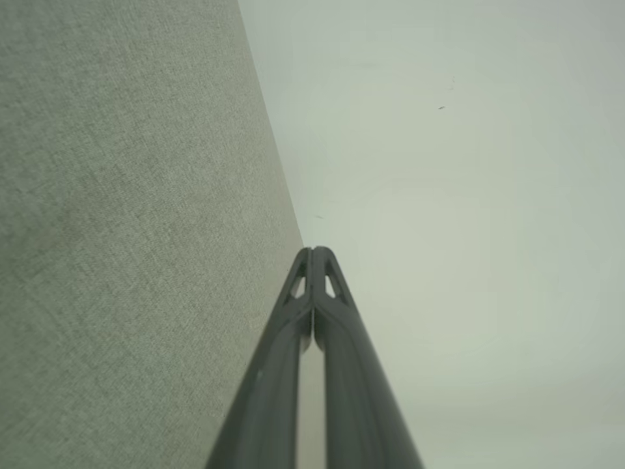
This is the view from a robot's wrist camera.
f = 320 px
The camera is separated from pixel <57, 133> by 14.0 cm.
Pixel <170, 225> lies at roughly 20.9 cm from the camera.
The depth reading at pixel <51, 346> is 12.7 cm.
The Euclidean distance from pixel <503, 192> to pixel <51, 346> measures 55.6 cm.
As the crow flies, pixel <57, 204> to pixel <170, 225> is 7.5 cm.
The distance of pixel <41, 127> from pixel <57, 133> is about 0.7 cm.
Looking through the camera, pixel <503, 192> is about 48.7 cm away.
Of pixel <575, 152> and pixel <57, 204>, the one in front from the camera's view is pixel <57, 204>.
